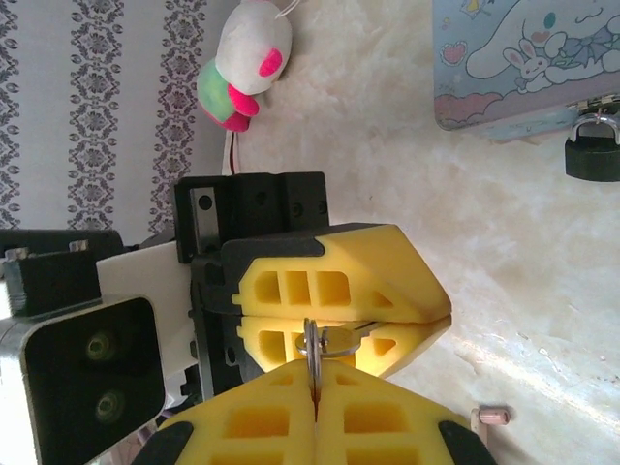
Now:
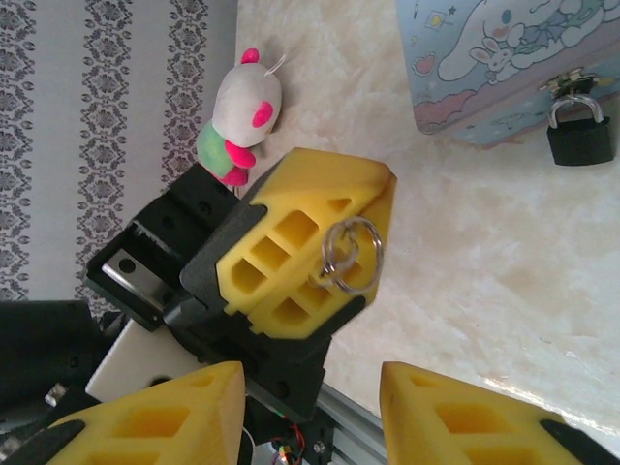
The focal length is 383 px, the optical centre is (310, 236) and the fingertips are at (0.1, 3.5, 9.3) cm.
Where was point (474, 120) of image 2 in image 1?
[494, 124]
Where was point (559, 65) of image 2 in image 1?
[593, 89]
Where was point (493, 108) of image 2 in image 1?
[516, 117]
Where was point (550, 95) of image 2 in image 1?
[577, 110]
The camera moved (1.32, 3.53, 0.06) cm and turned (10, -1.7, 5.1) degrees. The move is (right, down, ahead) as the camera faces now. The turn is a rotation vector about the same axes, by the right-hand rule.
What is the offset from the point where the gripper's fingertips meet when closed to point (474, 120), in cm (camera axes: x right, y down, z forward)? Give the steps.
In image 1: (494, 124)
Lens distortion: small
Corrected for the turn = (494, 124) rotated by (-10, 1.7, -5.1) degrees = (493, 177)
Shift in y = 177 - 120 = 57 px
Pixels from centre = 177 - 236 = -59 px
Depth = (focal length * move down - pixels from centre * move ahead) / shift = (383 * 3.53 - (-59) * 0.06) / 57 = (1351.99 - (-3.54)) / 57 = 1355.53 / 57 = 23.8 cm
Right of the camera ~ 10.3 cm
Down from the camera ~ -7.3 cm
From the fingertips = (right, down, depth) - fingertips = (10.3, -7.3, 23.8) - (0.1, 3.5, 9.3) = (10.2, -10.8, 14.5) cm
Is that point where the fingertips would close? no
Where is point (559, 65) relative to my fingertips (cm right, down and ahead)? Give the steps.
In image 1: (593, 89)
Lens distortion: small
Corrected for the turn = (593, 89) rotated by (-10, 1.7, -5.1) degrees = (584, 136)
Shift in y = 136 - 65 = 71 px
Pixels from centre = 136 - 236 = -100 px
Depth = (focal length * move down - pixels from centre * move ahead) / shift = (383 * 3.53 - (-100) * 0.06) / 71 = (1351.99 - (-6)) / 71 = 1357.99 / 71 = 19.1 cm
Right of the camera ~ 12.6 cm
Down from the camera ~ -8.7 cm
From the fingertips = (right, down, depth) - fingertips = (12.6, -8.7, 19.1) - (0.1, 3.5, 9.3) = (12.5, -12.2, 9.8) cm
Is that point where the fingertips would close? no
